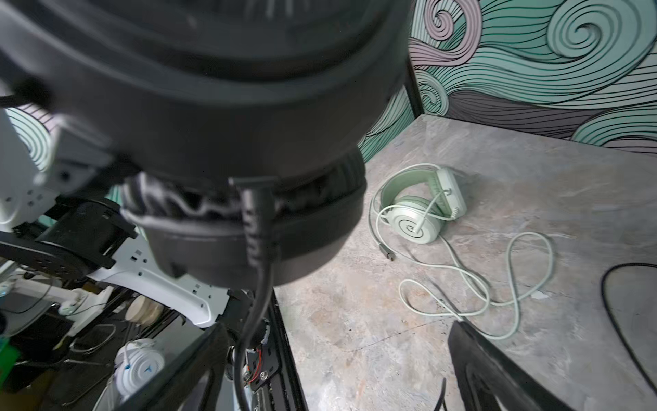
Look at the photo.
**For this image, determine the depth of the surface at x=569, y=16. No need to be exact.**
0.39 meters

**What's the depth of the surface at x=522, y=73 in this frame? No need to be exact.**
0.51 meters

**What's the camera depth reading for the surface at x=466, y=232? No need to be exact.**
0.46 meters

